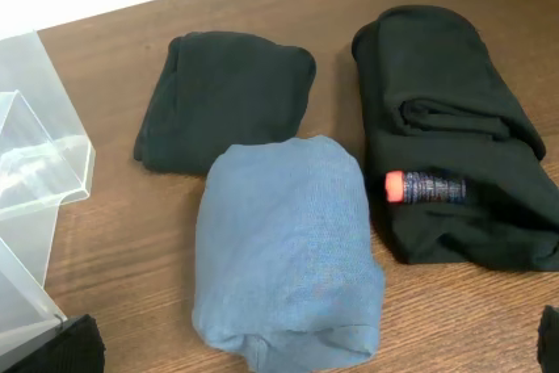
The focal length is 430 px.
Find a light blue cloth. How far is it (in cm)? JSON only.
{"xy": [288, 304], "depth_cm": 18.2}
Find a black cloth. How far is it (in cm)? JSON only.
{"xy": [445, 120], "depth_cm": 25.9}
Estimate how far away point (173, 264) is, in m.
0.270
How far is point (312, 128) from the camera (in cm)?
34.6
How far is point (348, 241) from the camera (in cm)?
19.6
